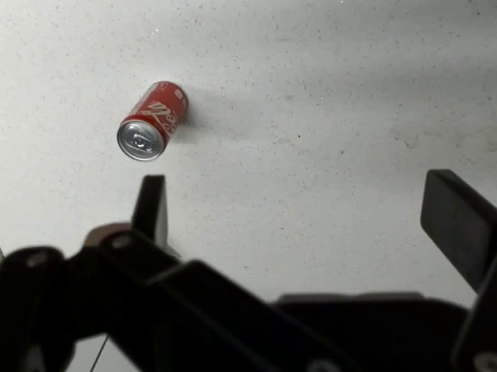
How far should the jaws open to grab the can at 155,118? Answer: approx. 53 mm
